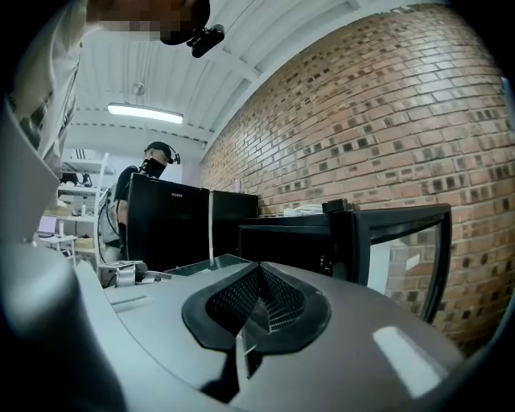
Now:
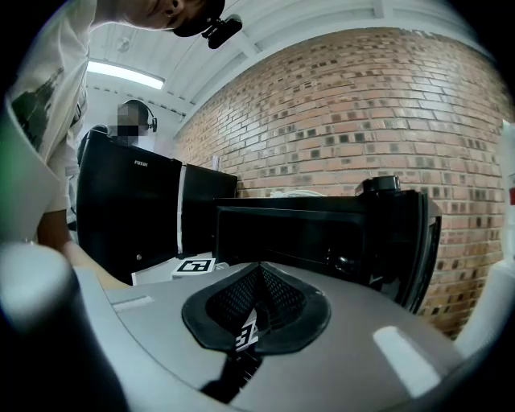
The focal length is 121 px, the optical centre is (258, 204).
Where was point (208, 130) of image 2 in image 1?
[228, 156]
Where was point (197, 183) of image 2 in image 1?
[223, 205]
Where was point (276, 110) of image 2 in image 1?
[284, 130]
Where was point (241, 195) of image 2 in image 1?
[262, 212]
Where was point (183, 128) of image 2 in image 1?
[206, 154]
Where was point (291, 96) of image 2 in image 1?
[295, 114]
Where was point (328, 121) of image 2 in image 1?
[331, 132]
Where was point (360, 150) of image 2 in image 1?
[365, 155]
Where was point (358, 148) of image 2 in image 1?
[362, 154]
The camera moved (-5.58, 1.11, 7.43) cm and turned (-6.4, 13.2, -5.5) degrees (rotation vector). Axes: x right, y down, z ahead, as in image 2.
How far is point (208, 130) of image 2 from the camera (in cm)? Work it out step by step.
Same point in image 1: (228, 156)
Lens distortion: too large to triangulate
Depth ≈ 118.2 cm
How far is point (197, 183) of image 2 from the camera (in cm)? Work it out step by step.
Same point in image 1: (223, 205)
Lens distortion: small
With the camera's turn undone = (223, 205) rotated by (6.4, -13.2, 5.5) degrees = (190, 186)
Disparity in x = 190 − 197 = -7 px, too small to triangulate
Depth ≈ 59.1 cm
